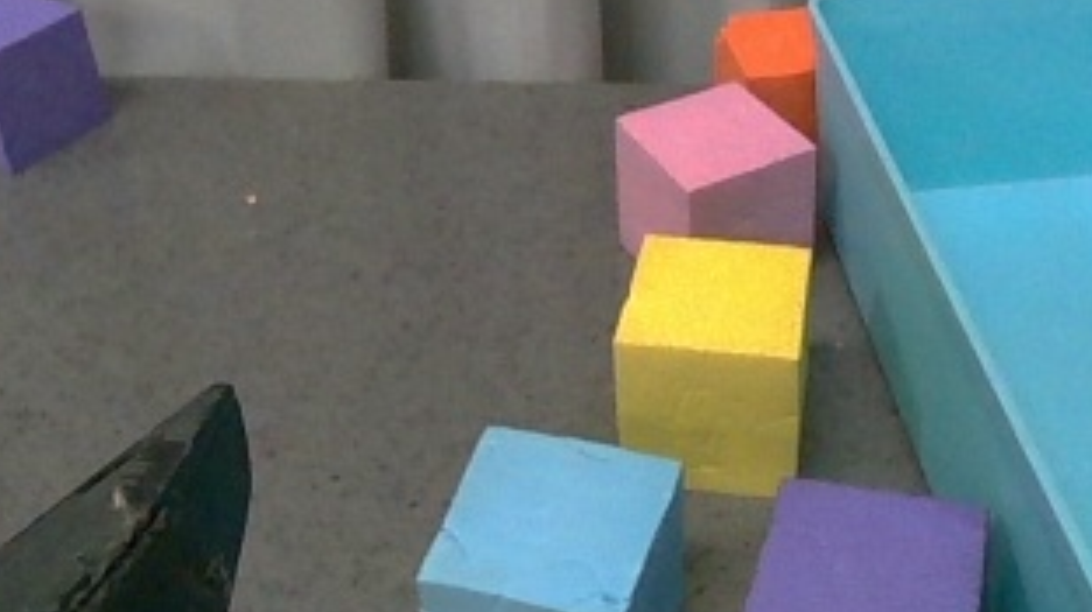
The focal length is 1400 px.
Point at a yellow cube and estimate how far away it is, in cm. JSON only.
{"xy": [712, 340], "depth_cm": 44.2}
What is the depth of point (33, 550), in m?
0.08
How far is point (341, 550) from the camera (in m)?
0.45
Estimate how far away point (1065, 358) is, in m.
0.52
